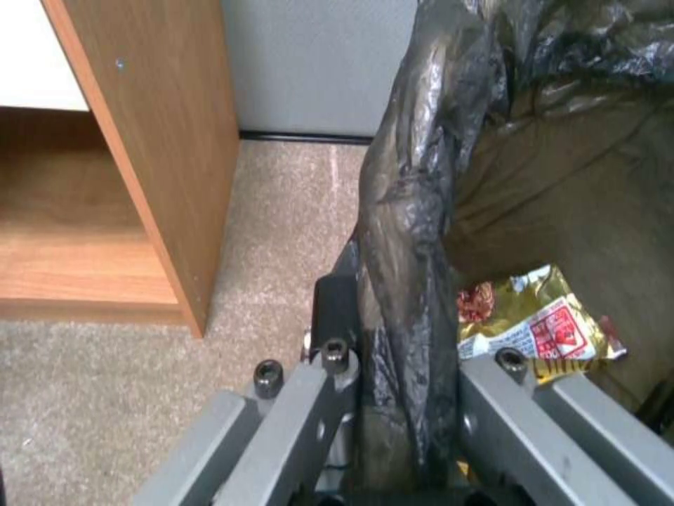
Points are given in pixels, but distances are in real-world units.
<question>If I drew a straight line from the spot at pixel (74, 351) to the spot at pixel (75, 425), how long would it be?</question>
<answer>86 millimeters</answer>
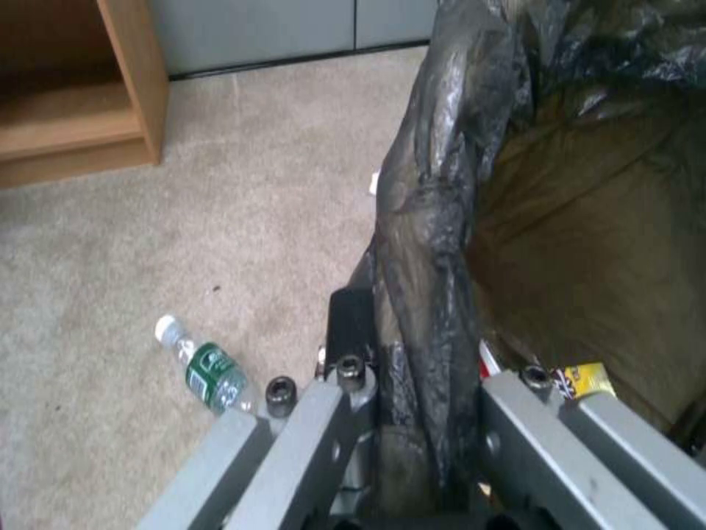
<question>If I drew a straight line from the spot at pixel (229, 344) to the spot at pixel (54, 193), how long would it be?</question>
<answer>580 millimeters</answer>
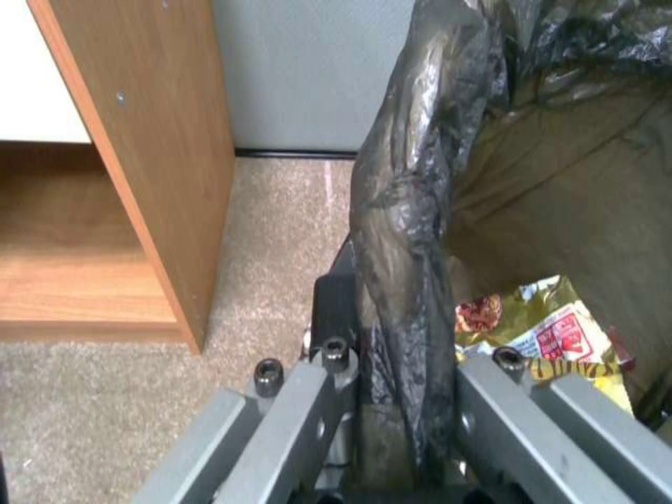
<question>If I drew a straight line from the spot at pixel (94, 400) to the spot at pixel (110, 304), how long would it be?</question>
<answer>105 millimeters</answer>
